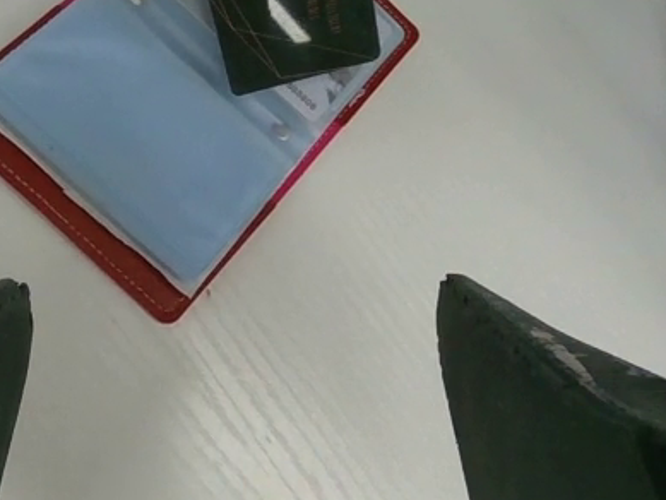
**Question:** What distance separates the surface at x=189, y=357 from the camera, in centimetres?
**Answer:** 24.2cm

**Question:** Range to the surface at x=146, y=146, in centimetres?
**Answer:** 24.1cm

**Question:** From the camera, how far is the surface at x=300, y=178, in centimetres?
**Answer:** 27.2cm

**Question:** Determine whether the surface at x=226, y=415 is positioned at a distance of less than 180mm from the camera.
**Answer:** no

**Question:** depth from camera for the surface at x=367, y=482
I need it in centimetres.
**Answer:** 26.0cm

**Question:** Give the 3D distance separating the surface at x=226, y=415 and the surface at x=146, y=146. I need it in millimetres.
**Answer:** 93mm

